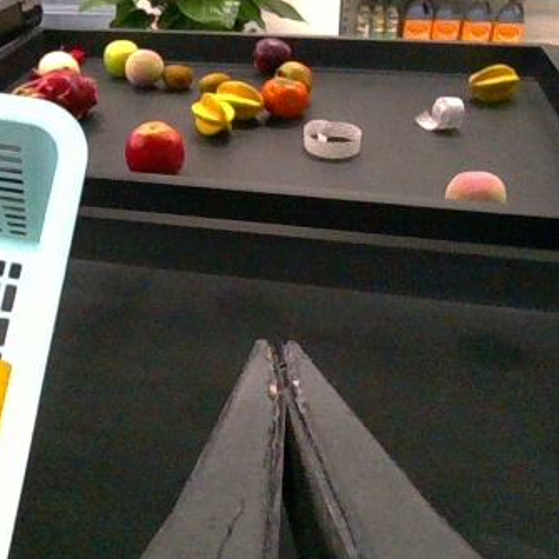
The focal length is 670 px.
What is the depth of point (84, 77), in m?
1.282
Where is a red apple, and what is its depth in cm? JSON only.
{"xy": [156, 149], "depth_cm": 104.8}
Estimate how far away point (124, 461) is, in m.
0.597
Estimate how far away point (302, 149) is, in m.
1.170
